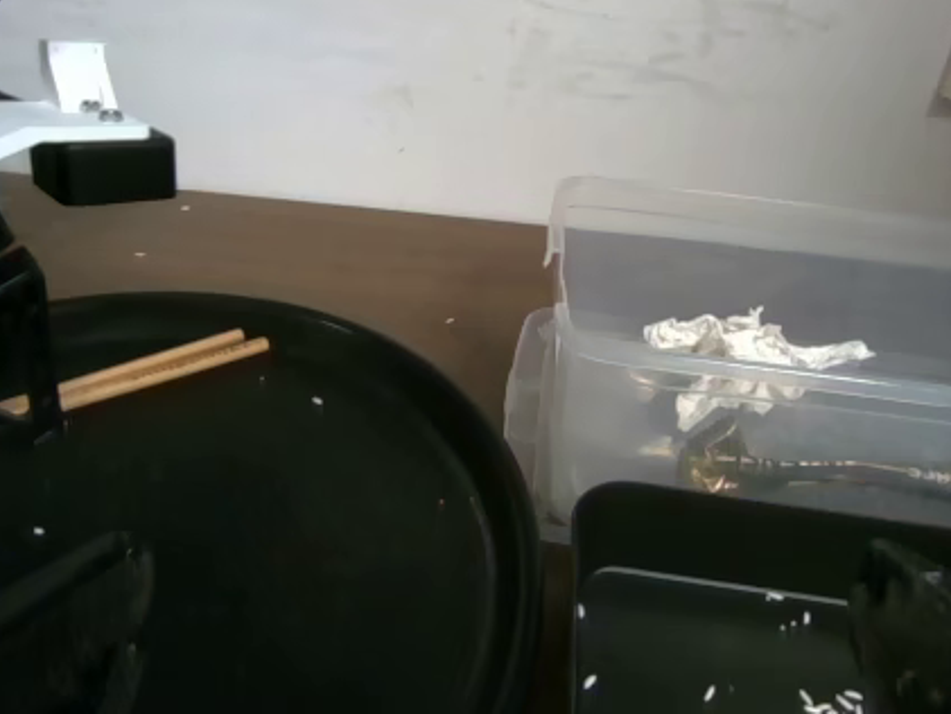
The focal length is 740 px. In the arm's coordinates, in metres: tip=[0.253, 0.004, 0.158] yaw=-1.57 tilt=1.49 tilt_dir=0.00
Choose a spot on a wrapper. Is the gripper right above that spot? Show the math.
Wrapper: pixel (868, 475)
Spot straight below the gripper: below the image
Error right in the image: about 0.161 m
Error up in the image: about 0.163 m
Image right, in the arm's axes = (cos(yaw), sin(yaw)) = (cos(-1.57), sin(-1.57)) = (0.001, -1.000)
Image up, in the arm's axes = (-sin(yaw), cos(yaw)) = (1.000, 0.001)
Move = error right * image right + error up * image up = 0.161 * (0.001, -1.000) + 0.163 * (1.000, 0.001) = (0.163, -0.161) m
Target = tip + move = (0.253, 0.004) + (0.163, -0.161) = (0.416, -0.157) m
Distance to move = sqrt(0.163^2 + (-0.161)^2) = 0.229 m
Lined up (within 0.02 m)? 0.229 >= 0.02, so no
